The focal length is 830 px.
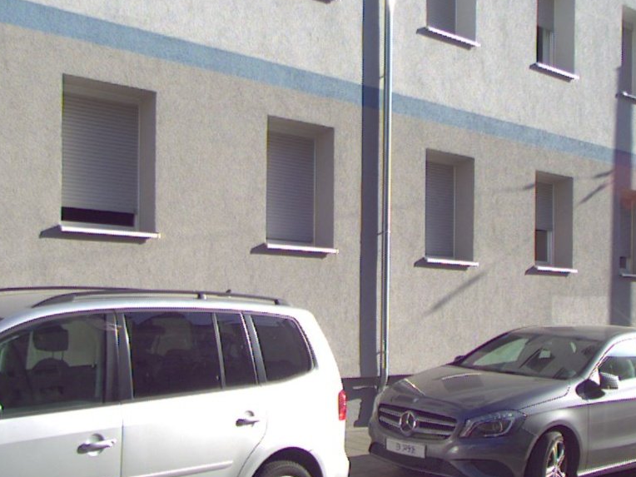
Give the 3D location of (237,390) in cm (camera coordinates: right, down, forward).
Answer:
(-50, 89, 497)

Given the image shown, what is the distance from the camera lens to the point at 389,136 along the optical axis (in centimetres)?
1078

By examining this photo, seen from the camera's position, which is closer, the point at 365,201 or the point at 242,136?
the point at 242,136

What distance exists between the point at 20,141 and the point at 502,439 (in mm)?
5040

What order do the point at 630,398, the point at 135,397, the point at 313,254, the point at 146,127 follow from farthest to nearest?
1. the point at 313,254
2. the point at 146,127
3. the point at 630,398
4. the point at 135,397

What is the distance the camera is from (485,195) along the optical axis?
40.1 ft

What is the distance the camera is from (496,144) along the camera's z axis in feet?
40.8

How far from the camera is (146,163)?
8827 mm

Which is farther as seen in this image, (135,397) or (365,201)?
(365,201)

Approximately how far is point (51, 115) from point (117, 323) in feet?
13.3

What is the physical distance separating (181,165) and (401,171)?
337cm

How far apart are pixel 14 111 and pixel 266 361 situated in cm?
408

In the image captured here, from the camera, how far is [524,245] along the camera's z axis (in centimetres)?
1279

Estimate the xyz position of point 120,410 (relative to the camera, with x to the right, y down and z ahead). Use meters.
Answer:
(-1.09, 0.91, 4.41)

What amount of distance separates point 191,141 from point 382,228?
2.98 meters

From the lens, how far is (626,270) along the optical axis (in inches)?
578

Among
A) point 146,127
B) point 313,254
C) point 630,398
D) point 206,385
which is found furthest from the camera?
point 313,254

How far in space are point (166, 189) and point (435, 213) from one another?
15.3ft

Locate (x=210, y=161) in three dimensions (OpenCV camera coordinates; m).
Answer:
(-1.20, -0.80, 9.12)

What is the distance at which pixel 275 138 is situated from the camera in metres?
10.2

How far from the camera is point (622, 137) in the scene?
581 inches

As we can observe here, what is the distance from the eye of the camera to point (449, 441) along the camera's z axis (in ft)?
22.8

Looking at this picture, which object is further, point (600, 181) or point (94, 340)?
point (600, 181)
